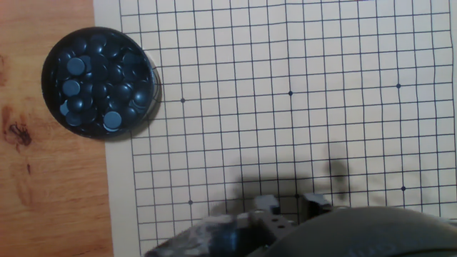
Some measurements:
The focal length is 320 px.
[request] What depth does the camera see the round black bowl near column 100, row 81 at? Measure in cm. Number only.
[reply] 39
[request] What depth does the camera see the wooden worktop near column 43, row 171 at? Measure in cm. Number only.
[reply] 43
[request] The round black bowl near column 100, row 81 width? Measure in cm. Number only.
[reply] 13
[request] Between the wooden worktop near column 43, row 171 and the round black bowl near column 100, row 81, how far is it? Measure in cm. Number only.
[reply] 15
